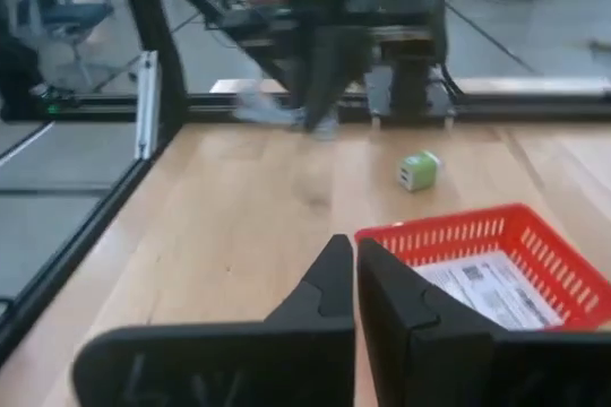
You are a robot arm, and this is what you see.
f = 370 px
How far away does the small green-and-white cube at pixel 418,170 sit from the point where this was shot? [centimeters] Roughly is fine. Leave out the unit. 41
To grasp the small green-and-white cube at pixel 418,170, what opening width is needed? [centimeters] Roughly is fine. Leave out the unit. 4
